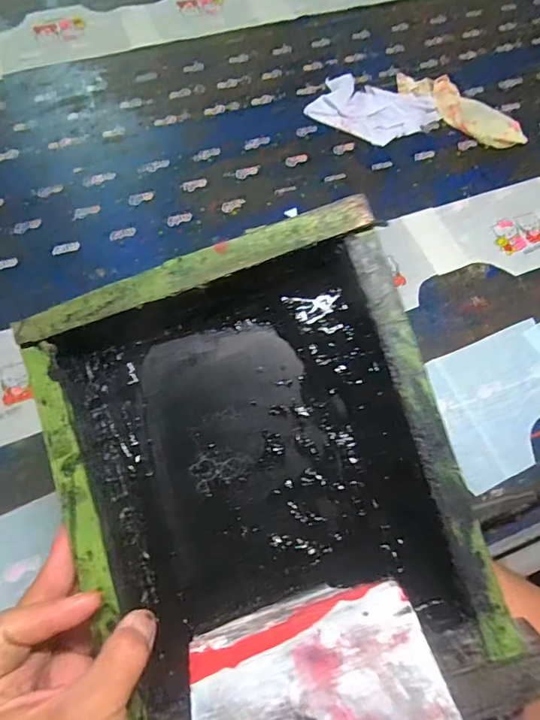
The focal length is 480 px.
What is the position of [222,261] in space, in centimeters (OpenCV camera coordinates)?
(-2.7, -5.7, 27.9)

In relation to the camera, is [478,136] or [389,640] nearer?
[389,640]

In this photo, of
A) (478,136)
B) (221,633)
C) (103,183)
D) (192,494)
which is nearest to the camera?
(221,633)

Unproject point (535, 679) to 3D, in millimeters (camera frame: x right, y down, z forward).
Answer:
(134, 161, 243)

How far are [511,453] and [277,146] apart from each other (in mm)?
525

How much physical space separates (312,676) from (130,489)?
15.4 centimetres

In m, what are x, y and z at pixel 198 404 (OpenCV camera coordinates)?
(-0.047, 0.030, 0.318)

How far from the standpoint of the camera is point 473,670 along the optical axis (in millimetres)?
251

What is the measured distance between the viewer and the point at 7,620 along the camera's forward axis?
251 mm

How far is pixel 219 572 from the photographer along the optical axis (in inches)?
12.03

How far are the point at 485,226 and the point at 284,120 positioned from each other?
0.338 metres

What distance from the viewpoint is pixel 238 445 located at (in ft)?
1.029

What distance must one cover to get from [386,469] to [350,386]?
0.180 feet

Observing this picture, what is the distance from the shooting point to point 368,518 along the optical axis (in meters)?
0.295

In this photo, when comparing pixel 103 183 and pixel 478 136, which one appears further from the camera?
pixel 478 136

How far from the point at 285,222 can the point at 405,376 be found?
0.111 meters

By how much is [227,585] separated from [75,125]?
2.246ft

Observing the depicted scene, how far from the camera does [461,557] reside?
0.848 ft

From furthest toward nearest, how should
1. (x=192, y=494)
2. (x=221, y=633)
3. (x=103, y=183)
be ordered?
1. (x=103, y=183)
2. (x=192, y=494)
3. (x=221, y=633)

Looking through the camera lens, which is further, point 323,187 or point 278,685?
point 323,187

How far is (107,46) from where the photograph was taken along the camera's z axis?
2.594ft

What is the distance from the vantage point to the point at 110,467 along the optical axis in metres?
0.316

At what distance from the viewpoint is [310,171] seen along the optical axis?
698mm
